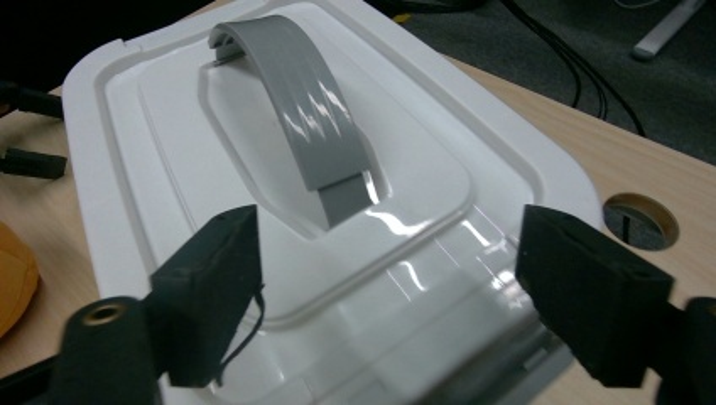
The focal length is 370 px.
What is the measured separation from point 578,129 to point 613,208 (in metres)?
0.08

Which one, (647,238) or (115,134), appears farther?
(647,238)

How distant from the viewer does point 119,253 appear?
134 millimetres

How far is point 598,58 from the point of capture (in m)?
1.30

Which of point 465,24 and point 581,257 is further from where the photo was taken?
point 465,24

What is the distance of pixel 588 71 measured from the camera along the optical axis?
1.27 metres

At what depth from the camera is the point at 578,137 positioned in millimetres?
316

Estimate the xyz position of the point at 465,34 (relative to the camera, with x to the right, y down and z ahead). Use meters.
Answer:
(0.433, -0.673, 1.451)

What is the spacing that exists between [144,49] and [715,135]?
1462 mm

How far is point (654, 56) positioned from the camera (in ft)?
4.14

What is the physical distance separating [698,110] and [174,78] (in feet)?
4.93

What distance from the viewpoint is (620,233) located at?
26.6 centimetres

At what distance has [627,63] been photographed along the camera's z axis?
127.4 cm

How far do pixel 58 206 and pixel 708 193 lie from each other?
0.53 meters

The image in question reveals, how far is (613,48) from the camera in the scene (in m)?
1.33

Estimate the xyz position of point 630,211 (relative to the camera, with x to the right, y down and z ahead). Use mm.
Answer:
(213, 6, 282)

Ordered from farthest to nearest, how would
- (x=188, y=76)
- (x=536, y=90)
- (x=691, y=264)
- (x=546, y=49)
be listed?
(x=546, y=49) > (x=536, y=90) > (x=691, y=264) > (x=188, y=76)
